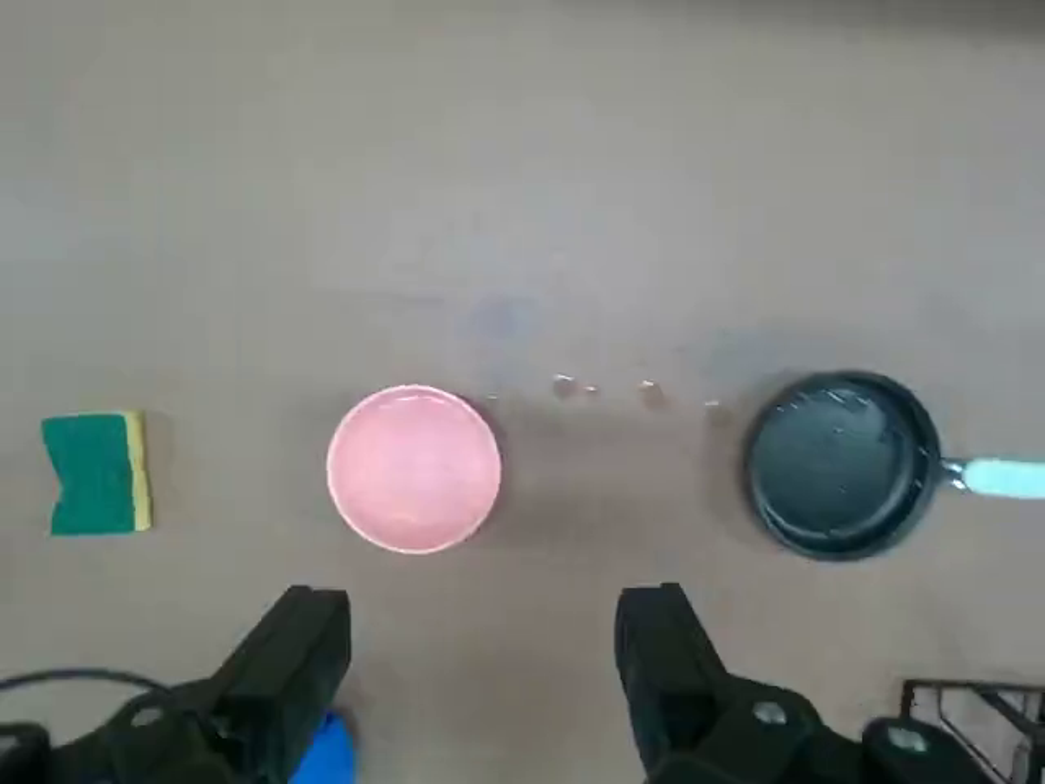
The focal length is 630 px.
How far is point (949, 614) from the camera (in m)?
0.571
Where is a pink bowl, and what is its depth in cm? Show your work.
Location: (415, 467)
Opposite edges: (327, 469), (502, 469)
Span in pixels = 502 − 327 = 175 px
Physical span ≈ 14.0 cm
Depth = focal length × physical span ÷ span in pixels = 630 × 14.0 ÷ 175 = 50.4 cm
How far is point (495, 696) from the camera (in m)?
0.575
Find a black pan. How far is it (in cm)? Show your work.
Location: (840, 464)
Opposite edges: (857, 370), (912, 530)
Span in pixels = √((912 − 857)² + (530 − 370)²) = 169 px
Physical span ≈ 14.8 cm
Depth = focal length × physical span ÷ span in pixels = 630 × 14.8 ÷ 169 = 55.2 cm
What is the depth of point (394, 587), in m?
0.562
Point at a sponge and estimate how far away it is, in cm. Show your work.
Location: (97, 474)
Opposite edges: (91, 412), (103, 534)
Span in pixels = √((103 − 91)² + (534 − 412)²) = 123 px
Physical span ≈ 10.7 cm
Depth = focal length × physical span ÷ span in pixels = 630 × 10.7 ÷ 123 = 54.8 cm
